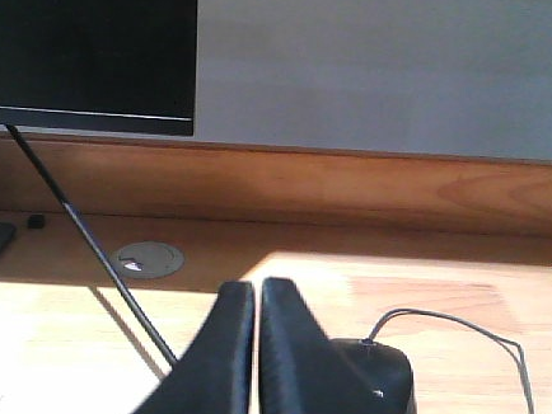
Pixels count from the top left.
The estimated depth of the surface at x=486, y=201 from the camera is 67.8 centimeters.
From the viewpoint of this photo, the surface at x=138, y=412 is 7.5 centimeters away.
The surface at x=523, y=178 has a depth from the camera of 66.8 centimeters.
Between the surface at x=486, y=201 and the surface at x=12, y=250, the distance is 47.8 centimeters.
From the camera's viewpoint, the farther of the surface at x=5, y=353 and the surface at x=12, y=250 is the surface at x=12, y=250.
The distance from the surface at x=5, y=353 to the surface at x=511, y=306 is 41.6 centimeters.
